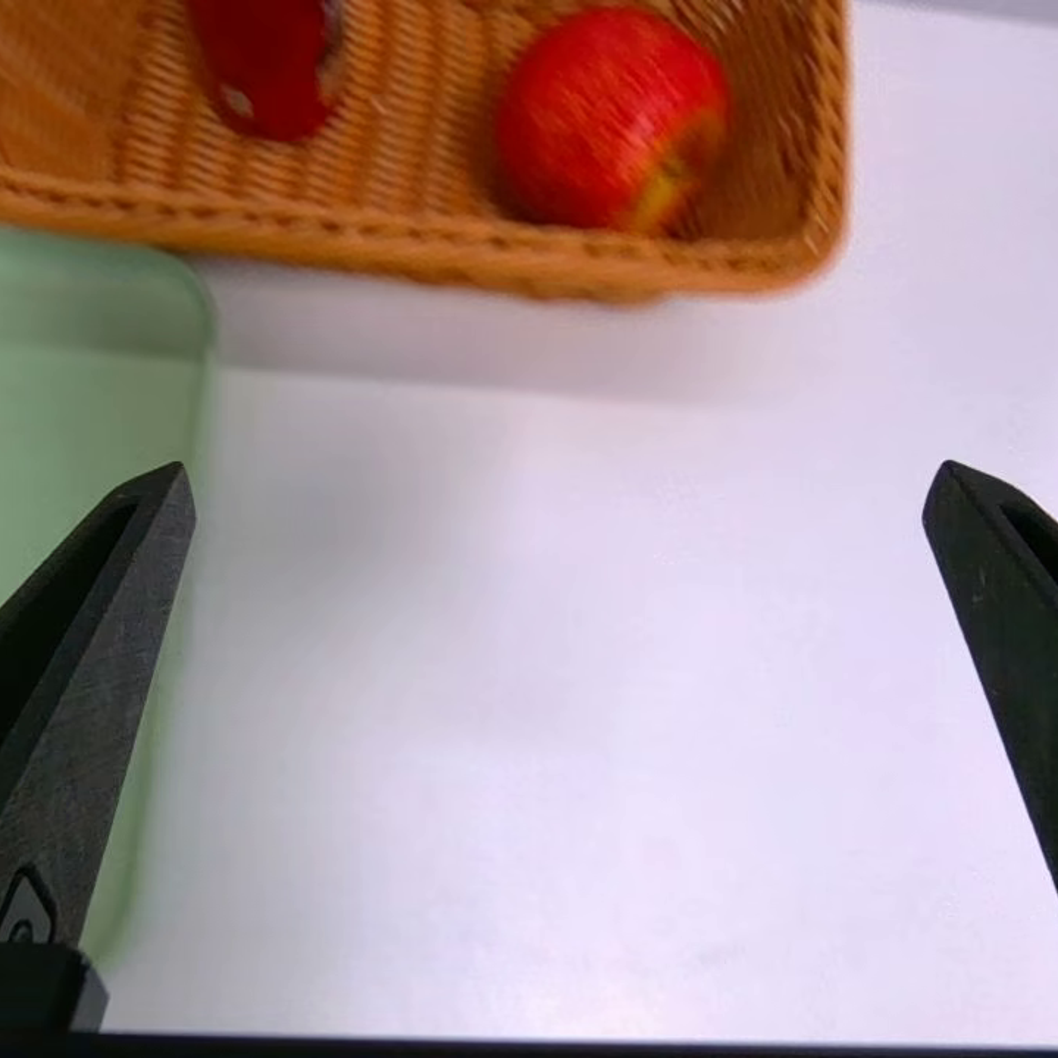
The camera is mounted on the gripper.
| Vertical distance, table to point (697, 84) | 8.0cm. |
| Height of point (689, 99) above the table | 8.0cm. |
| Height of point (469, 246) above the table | 8.7cm. |
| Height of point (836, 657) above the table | 0.0cm. |
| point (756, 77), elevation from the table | 5.7cm. |
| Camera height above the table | 35.4cm. |
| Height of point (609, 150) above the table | 7.6cm. |
